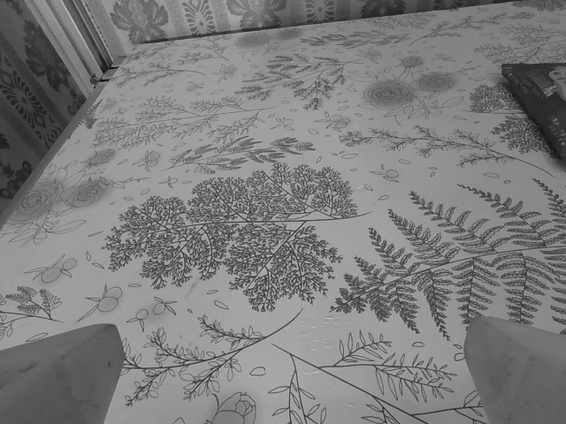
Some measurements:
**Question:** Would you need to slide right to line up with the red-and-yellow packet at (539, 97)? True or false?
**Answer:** True

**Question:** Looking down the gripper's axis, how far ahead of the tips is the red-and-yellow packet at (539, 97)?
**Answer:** About 0.174 m

